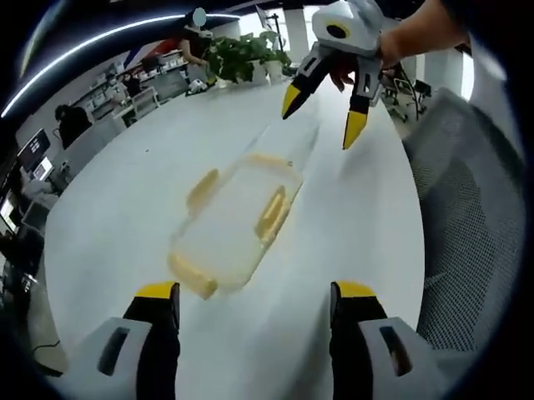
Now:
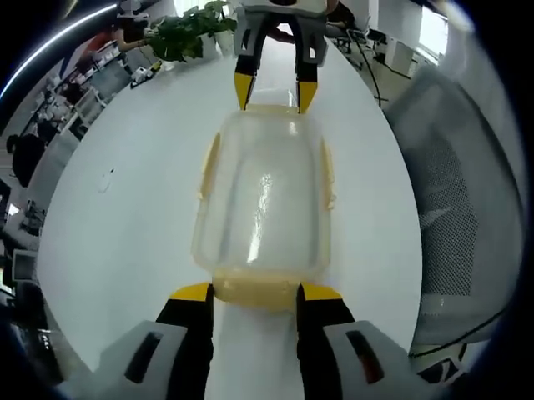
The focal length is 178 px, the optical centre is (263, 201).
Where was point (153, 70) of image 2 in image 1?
[208, 84]
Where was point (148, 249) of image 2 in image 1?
[151, 212]
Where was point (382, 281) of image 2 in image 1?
hidden
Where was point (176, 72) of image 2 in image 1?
[227, 91]
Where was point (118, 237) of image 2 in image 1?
[131, 199]
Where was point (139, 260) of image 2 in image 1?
[139, 219]
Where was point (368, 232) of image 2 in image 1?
[358, 241]
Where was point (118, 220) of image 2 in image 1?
[137, 187]
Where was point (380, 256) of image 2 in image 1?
[369, 269]
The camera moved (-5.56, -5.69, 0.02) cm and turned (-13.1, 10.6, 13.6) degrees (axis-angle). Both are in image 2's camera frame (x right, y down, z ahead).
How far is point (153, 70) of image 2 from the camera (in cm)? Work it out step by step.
Same point in image 1: (208, 84)
Lens distortion: too large to triangulate
Estimated depth ≈ 53.8 cm
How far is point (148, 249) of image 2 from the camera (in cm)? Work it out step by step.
Same point in image 1: (151, 212)
Lens distortion: too large to triangulate
Estimated depth ≈ 21.1 cm
